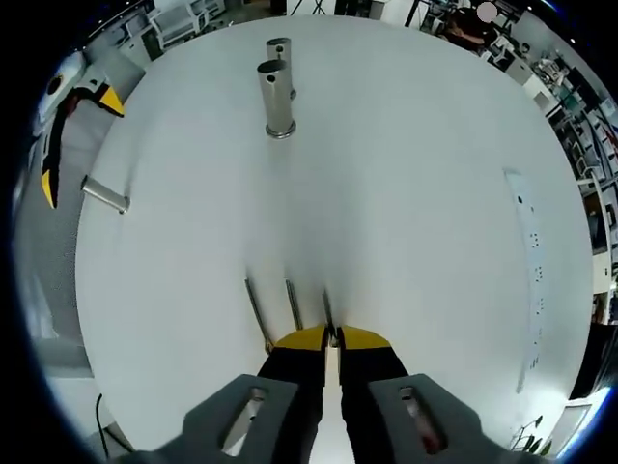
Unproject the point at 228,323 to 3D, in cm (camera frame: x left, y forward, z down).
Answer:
(6.2, 11.7, 5.7)

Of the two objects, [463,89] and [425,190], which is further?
[463,89]

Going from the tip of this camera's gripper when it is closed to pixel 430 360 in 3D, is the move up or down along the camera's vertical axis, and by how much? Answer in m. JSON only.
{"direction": "down", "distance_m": 0.030}

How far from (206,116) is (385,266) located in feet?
0.692

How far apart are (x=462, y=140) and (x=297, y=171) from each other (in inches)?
7.06

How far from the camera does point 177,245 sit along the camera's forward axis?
0.413ft

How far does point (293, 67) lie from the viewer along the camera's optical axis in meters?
0.176

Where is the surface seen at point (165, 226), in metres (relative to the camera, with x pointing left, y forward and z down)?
(0.124, 0.128, -0.008)

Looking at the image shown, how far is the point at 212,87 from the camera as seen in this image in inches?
6.51

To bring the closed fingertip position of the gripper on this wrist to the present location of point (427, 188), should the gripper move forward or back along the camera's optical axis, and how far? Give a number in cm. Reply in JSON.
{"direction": "forward", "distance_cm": 2.2}

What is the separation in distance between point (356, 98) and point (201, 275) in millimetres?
205

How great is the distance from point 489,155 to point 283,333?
0.275 metres

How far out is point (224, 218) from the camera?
0.434 feet

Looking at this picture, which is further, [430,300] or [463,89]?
[463,89]

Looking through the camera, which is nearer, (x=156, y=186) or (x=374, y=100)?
(x=156, y=186)

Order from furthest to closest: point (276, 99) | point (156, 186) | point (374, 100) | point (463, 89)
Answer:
point (463, 89)
point (374, 100)
point (156, 186)
point (276, 99)

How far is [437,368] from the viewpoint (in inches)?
4.58

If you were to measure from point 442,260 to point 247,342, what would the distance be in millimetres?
150

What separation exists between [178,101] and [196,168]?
0.131 m

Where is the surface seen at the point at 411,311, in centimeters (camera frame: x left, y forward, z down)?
(-6.2, 12.6, 5.2)

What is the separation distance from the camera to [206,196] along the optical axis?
13.5cm

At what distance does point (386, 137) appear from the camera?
15.6cm

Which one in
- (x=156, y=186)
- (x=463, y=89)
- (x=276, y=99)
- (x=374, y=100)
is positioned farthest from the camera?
(x=463, y=89)

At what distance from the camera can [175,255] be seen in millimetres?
124

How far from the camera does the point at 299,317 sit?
121mm

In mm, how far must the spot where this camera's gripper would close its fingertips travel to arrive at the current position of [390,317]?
43

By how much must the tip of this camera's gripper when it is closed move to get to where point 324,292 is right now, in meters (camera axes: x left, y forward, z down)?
(0.002, 0.000, -0.027)
